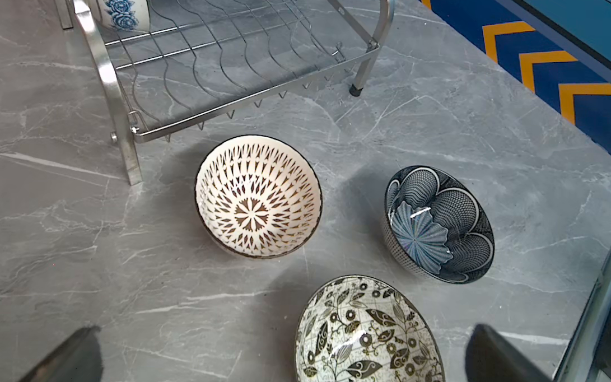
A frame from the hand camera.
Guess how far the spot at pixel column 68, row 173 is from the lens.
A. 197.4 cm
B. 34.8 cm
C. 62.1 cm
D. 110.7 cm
B
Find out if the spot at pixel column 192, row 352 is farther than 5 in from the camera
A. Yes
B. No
A
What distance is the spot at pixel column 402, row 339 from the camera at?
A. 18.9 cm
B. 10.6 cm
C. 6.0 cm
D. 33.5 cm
D
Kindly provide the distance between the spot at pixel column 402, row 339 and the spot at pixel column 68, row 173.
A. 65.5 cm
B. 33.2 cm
B
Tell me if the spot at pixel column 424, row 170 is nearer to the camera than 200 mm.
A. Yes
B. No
B
